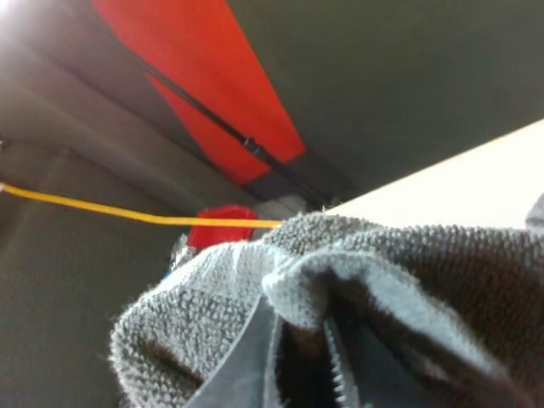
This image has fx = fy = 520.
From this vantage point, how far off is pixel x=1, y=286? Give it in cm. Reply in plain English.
It's about 108.4 cm away.
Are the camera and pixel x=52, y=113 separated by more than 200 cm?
no
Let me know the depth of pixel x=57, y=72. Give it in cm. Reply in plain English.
That's 119.2 cm.
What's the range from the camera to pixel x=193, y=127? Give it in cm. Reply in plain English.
The camera is 134.5 cm from pixel x=193, y=127.
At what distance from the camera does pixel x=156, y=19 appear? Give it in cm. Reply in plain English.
111.3 cm.
